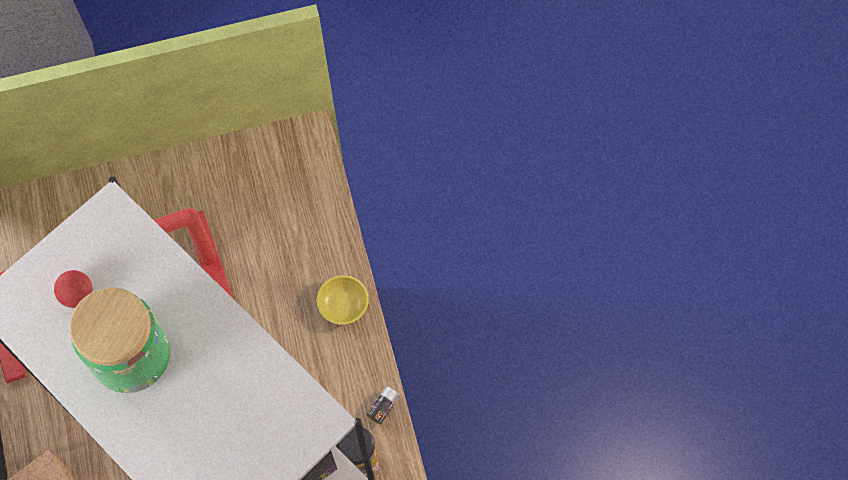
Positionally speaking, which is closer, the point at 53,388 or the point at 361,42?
the point at 53,388

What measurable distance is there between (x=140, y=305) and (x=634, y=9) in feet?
7.14

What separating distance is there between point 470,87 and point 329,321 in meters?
1.27

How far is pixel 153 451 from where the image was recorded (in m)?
1.44

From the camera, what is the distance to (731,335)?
3.03 meters

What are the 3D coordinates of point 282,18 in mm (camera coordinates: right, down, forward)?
(-199, -312, 1993)

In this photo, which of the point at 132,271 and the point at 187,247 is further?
the point at 187,247

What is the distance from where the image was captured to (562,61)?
3279 millimetres

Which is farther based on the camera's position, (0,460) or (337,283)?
(0,460)

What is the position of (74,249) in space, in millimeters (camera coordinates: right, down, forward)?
(-376, 10, 1522)

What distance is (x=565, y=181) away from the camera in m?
3.17

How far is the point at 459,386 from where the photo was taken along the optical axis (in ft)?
9.83

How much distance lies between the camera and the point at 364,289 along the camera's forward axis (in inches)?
83.36

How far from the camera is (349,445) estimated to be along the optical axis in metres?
1.91

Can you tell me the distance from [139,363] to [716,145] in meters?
2.06

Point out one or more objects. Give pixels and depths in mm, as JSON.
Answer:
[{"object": "jar", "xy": [119, 340], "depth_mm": 1371}, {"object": "battery", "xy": [383, 405], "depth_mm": 2046}]

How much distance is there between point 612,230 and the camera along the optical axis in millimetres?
3121

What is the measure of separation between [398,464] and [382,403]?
0.09 m
